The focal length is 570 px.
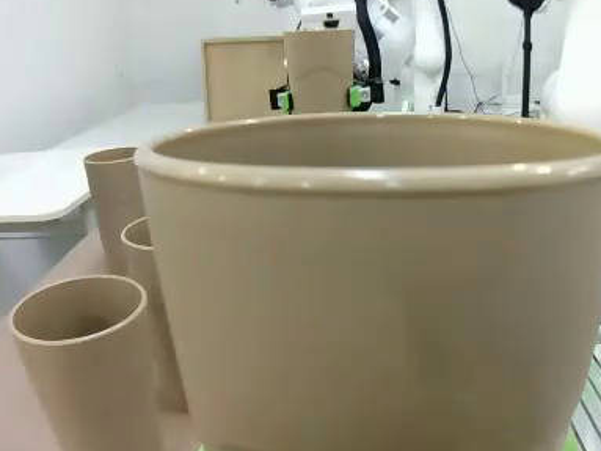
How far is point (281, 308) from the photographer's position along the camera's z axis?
0.214ft

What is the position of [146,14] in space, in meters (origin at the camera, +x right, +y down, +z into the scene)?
(-0.926, -1.261, 3.176)

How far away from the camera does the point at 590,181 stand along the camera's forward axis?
0.061 metres

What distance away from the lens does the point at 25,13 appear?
2.102 metres

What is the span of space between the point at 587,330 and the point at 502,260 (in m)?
0.024

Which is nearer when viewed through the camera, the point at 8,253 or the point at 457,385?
the point at 457,385

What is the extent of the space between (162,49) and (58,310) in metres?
3.177

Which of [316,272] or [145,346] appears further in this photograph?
[145,346]

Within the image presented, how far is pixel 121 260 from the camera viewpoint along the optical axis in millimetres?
746

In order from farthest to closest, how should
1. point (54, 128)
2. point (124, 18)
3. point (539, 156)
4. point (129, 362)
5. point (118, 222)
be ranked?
point (124, 18) > point (54, 128) > point (118, 222) > point (129, 362) > point (539, 156)

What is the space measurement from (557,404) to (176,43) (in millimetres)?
3461

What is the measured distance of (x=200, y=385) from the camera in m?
0.081

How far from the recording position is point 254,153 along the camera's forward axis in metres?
0.111

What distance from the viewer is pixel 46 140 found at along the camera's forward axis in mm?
2330

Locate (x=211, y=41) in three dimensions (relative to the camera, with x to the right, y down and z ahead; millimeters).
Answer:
(-351, -715, 2125)

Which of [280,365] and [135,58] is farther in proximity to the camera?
[135,58]

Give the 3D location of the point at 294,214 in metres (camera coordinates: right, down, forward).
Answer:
(-0.001, -0.001, 0.060)

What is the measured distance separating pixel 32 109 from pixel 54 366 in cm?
223.7

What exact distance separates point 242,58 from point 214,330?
218.0cm

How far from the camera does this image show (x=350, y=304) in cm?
6.2

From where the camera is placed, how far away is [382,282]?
0.061 m

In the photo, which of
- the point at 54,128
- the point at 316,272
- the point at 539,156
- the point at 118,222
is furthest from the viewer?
the point at 54,128

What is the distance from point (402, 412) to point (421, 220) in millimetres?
25
